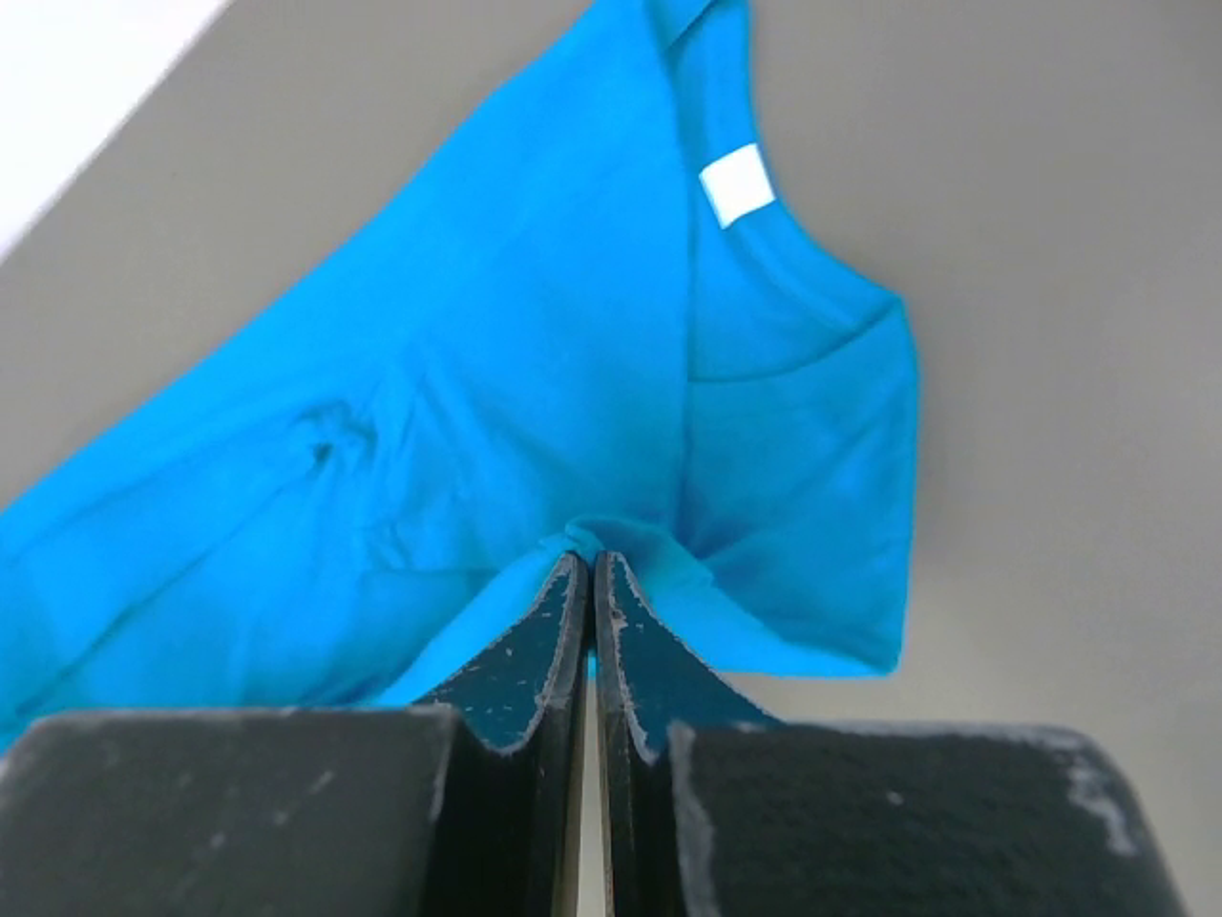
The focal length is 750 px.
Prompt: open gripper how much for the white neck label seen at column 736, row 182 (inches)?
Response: 1.0

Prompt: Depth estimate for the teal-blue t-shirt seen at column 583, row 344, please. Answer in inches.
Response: 13.0

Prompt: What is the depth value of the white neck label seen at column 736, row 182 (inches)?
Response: 12.0

